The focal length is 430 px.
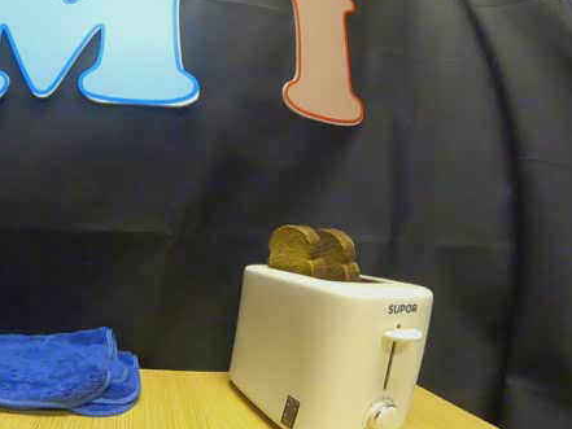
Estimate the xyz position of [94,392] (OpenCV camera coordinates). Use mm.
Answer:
(-171, 192, 327)

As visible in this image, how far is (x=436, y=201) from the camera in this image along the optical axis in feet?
2.151

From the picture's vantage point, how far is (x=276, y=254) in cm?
45.9

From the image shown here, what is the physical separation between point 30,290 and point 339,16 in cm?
67.5

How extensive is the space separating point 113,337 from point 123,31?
1.489 ft

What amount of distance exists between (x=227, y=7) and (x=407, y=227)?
45.7 cm

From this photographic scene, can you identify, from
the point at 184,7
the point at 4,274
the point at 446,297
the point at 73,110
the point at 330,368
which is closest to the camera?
the point at 330,368

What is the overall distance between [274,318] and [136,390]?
166mm

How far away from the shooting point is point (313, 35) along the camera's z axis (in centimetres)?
60.6

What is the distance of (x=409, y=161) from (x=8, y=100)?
1.941 feet

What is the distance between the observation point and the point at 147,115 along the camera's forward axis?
47.8 cm

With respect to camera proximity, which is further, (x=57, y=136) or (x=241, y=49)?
(x=241, y=49)

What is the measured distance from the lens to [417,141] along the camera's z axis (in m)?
0.675

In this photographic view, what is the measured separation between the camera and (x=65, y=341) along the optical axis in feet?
1.348

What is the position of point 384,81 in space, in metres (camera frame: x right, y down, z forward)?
(0.184, -0.251, 0.665)

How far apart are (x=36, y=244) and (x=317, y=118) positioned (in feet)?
1.398

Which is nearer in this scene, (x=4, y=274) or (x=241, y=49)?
(x=4, y=274)

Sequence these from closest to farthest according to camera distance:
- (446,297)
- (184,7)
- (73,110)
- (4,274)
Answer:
1. (4,274)
2. (73,110)
3. (184,7)
4. (446,297)

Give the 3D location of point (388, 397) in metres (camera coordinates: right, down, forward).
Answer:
(0.104, 0.171, 0.330)

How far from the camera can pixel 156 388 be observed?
0.420 metres

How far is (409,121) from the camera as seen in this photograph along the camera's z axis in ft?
2.219

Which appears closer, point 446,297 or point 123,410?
point 123,410

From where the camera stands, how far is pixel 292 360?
1.166 ft
